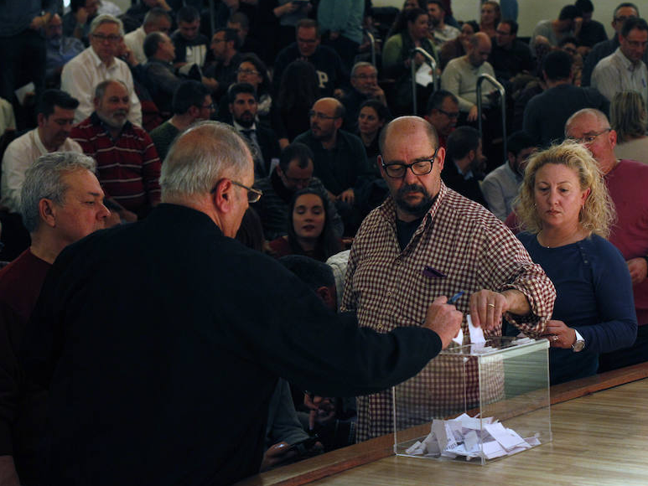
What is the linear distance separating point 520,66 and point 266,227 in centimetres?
917

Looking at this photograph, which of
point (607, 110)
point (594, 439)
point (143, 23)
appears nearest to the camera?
point (594, 439)

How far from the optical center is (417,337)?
4.13 m

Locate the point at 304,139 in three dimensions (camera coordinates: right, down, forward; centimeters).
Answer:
(-14, -74, 1338)

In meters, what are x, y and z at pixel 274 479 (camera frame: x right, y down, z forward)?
(-0.11, 0.51, 4.02)

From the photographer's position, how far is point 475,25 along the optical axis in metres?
22.5

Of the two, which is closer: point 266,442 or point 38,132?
point 266,442

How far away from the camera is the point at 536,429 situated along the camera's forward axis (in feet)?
14.9

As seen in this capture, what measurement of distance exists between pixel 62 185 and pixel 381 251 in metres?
1.03

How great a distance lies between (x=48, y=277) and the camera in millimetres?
4257

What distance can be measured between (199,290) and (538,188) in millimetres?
2862

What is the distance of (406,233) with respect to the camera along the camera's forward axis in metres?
5.75

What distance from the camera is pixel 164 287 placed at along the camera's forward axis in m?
3.83

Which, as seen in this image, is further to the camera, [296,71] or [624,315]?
[296,71]

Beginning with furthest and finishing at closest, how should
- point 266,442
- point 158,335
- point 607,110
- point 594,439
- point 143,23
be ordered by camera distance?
point 143,23 > point 607,110 > point 266,442 > point 594,439 > point 158,335

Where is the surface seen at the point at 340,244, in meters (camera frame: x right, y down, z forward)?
(0.09, 0.01, 10.01)

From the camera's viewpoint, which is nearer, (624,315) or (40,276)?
(40,276)

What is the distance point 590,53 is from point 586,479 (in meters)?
13.4

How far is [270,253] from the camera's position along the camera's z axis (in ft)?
32.1

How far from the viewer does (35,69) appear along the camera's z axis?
14.8 metres

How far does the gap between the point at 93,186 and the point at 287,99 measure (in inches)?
370

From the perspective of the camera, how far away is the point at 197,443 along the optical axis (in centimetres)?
384

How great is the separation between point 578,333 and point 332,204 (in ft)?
18.2
